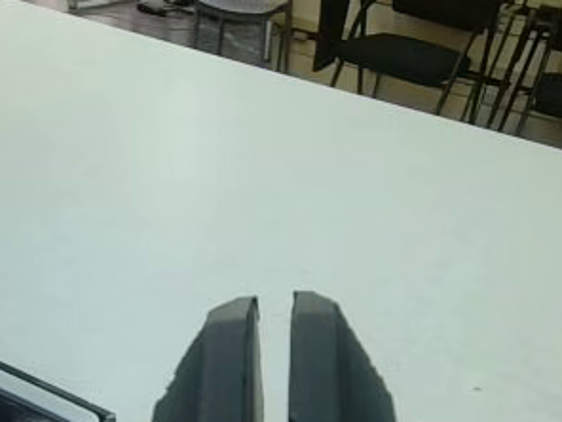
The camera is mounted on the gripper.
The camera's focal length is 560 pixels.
Say whether pixel column 422, row 57 sits closer to the lens than pixel column 160, row 358 does. Yes or no? no
Say whether pixel column 452, row 38 sits closer to the lens than pixel column 414, row 71 does. Yes or no? no
Say whether pixel column 521, row 400 sits closer to the lens than pixel column 447, row 44 does. Yes or no? yes
Estimate the distance that separates pixel column 452, row 38 and pixel column 521, row 400. A rough figure will do. Looks like 8 ft.
